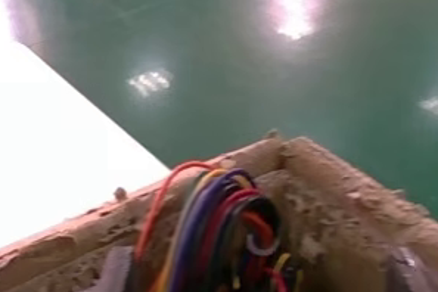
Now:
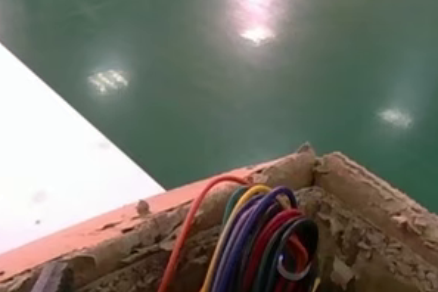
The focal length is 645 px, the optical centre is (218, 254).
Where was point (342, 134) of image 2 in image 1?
[381, 126]
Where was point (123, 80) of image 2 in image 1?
[164, 81]
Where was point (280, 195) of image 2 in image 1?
[236, 177]
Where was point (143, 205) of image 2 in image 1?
[121, 192]
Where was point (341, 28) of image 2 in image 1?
[377, 18]
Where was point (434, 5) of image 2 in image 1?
out of view
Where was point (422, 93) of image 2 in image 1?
out of view
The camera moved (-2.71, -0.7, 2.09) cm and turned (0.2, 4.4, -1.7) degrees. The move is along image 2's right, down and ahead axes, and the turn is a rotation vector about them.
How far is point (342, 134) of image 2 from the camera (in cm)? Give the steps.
Match in image 1: (381, 126)
Lens distortion: small
With the camera's turn undone = (381, 126) rotated by (-0.2, -4.4, 1.7) degrees = (333, 134)
Disparity in x = 333 - 342 = -9 px, too small to triangulate
Depth by eye ~ 188.2 cm
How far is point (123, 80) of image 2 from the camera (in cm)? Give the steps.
Match in image 1: (164, 81)
Lens distortion: small
With the camera's turn undone = (164, 81) rotated by (-0.2, -4.4, 1.7) degrees = (119, 80)
Disparity in x = 119 - 123 = -4 px, too small to triangulate
Depth by eye ~ 200.4 cm
